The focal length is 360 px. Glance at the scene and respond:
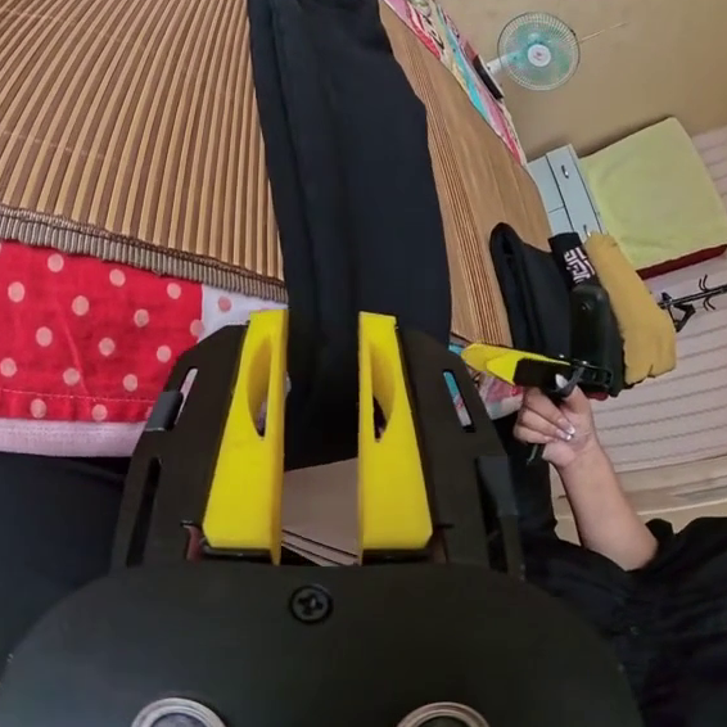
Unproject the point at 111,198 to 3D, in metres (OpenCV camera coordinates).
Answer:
(-0.142, -0.091, 0.160)

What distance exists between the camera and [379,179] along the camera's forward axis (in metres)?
0.33

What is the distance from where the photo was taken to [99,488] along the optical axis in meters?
0.17

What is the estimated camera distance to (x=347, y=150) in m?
0.30

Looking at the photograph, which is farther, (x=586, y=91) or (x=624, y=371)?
(x=586, y=91)

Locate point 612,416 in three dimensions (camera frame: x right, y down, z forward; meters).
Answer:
(2.148, 0.499, 2.753)

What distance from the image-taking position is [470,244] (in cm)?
65.5

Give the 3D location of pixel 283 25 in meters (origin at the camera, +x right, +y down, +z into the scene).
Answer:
(-0.070, -0.322, 0.245)

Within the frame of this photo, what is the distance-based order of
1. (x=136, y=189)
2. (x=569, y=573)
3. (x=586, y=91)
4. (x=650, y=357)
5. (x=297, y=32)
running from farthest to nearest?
(x=586, y=91) → (x=650, y=357) → (x=569, y=573) → (x=297, y=32) → (x=136, y=189)

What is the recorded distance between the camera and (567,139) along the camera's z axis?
2.22 m

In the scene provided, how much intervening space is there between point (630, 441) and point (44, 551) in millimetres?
3589

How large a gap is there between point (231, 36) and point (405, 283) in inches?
12.14

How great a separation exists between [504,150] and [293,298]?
1.39m

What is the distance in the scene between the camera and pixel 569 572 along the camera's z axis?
37.6 centimetres

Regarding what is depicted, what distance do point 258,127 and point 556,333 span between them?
71.9cm

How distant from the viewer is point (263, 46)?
261 millimetres

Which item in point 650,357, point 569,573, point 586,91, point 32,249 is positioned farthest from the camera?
point 586,91

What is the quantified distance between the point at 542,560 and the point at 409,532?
1.564 feet

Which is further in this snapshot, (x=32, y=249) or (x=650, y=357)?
(x=650, y=357)

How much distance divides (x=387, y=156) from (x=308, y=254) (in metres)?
0.18

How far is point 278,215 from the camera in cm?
26.0

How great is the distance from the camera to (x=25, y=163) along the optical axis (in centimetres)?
11.9

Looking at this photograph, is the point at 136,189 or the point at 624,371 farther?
the point at 624,371
